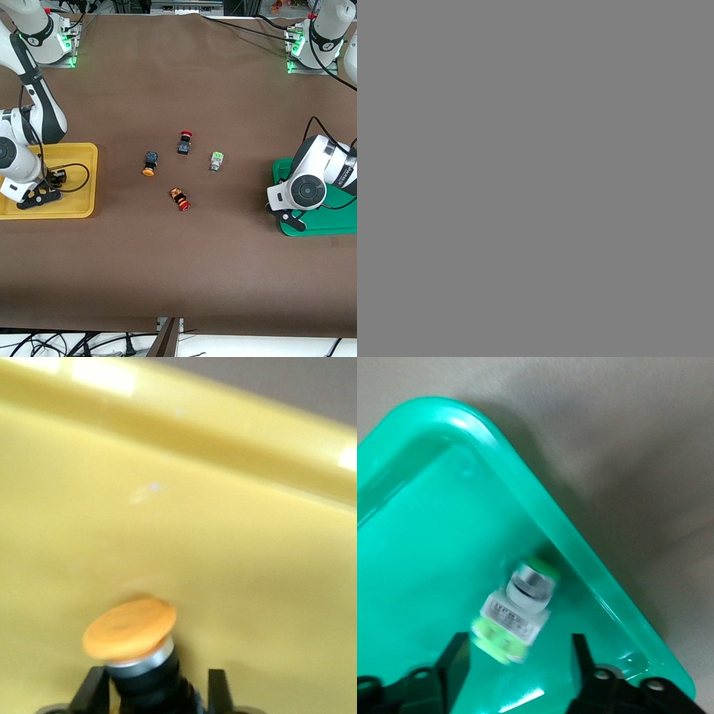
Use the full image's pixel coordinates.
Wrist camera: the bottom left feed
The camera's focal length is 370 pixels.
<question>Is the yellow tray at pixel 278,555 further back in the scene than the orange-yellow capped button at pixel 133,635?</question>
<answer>yes</answer>
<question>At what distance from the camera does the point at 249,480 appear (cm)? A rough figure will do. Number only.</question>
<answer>15</answer>
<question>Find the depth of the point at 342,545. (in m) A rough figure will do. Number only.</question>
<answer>0.16</answer>
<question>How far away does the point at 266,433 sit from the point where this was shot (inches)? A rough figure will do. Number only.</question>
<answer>5</answer>
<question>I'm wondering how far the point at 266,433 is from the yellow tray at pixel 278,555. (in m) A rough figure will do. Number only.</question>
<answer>0.06</answer>
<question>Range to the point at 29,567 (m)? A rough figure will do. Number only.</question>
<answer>0.16</answer>
